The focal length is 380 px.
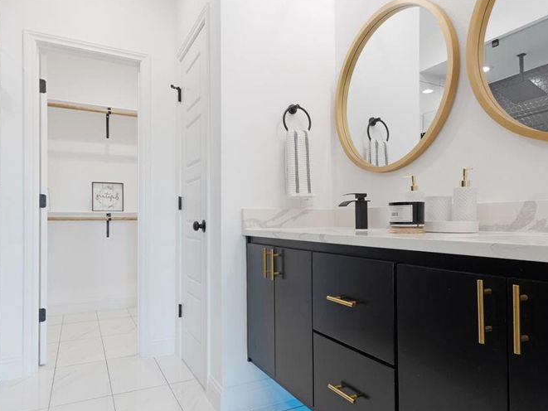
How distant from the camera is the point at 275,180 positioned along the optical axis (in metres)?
2.01

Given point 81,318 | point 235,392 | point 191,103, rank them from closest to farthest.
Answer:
point 235,392 → point 191,103 → point 81,318

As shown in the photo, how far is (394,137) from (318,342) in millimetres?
1009

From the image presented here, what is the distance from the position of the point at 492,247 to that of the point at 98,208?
3.95 meters

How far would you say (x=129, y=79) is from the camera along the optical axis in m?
4.10

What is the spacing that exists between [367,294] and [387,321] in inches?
4.1

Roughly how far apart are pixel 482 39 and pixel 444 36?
0.17 m

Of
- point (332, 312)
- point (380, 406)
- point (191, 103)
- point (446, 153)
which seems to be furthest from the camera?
point (191, 103)

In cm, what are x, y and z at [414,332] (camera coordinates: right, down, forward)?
(36, 33, 97)

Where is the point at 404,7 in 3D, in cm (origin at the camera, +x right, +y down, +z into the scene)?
(59, -90, 174)

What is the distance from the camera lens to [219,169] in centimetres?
190

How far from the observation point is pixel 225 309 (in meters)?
1.87

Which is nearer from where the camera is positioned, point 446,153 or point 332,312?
point 332,312

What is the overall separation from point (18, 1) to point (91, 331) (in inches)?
98.4

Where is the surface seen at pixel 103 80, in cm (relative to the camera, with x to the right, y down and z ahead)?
(-176, -128, 398)

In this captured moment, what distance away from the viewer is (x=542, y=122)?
121cm

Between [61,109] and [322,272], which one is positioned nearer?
[322,272]

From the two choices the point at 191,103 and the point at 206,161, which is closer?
the point at 206,161

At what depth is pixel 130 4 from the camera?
278 cm

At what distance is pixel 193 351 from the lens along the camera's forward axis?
236cm

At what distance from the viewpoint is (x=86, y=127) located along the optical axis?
3.97 m

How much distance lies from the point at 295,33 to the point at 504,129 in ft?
4.05

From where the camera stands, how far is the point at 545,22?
1.24 metres
